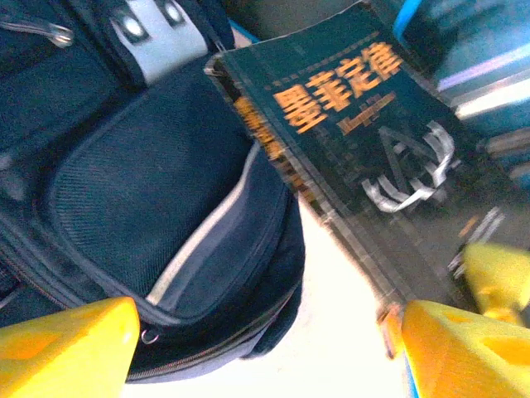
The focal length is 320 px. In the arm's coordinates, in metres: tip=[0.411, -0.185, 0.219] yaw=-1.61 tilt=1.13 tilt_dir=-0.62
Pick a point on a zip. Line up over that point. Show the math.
Zip: pixel (60, 35)
Going straight down, the gripper lands at: (79, 320)
Gap right in the picture ~ -0.051 m
Gap up in the picture ~ 0.172 m
Picture right, in the arm's axes = (cos(yaw), sin(yaw)) = (cos(-1.61), sin(-1.61)) = (-0.039, -0.999)
Picture up, in the arm's axes = (-sin(yaw), cos(yaw)) = (0.999, -0.039)
Move = gap right * picture right + gap up * picture up = -0.051 * (-0.039, -0.999) + 0.172 * (0.999, -0.039) = (0.174, 0.044) m
New position = tip + move = (0.411, -0.185) + (0.174, 0.044) = (0.585, -0.141) m
Length of the move = sqrt(0.174**2 + 0.044**2) = 0.179 m
Lined up before the move (within 0.02 m)? 0.179 >= 0.02, so no
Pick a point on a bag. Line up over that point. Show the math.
Bag: pixel (141, 194)
Going straight down, the gripper lands at: (79, 320)
Gap right in the picture ~ 0.023 m
Gap up in the picture ~ 0.084 m
Picture right, in the arm's axes = (cos(yaw), sin(yaw)) = (cos(-1.61), sin(-1.61)) = (-0.039, -0.999)
Picture up, in the arm's axes = (-sin(yaw), cos(yaw)) = (0.999, -0.039)
Move = gap right * picture right + gap up * picture up = 0.023 * (-0.039, -0.999) + 0.084 * (0.999, -0.039) = (0.083, -0.026) m
New position = tip + move = (0.411, -0.185) + (0.083, -0.026) = (0.494, -0.211) m
Length of the move = sqrt(0.083**2 + (-0.026)**2) = 0.087 m
Lined up before the move (within 0.02 m)? 0.087 >= 0.02, so no
